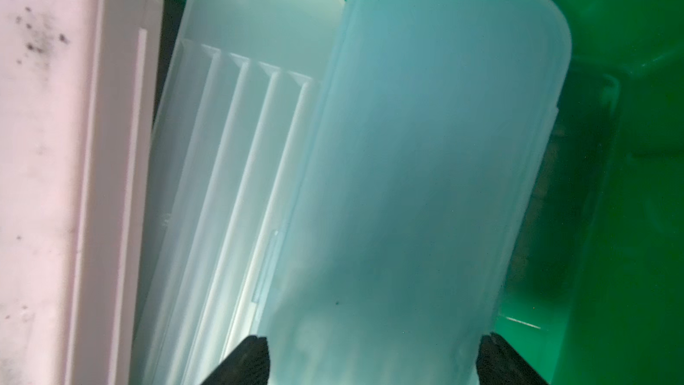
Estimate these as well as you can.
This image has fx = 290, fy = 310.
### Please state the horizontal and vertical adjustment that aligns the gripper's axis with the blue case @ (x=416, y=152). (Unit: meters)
0.02 right; 0.05 up

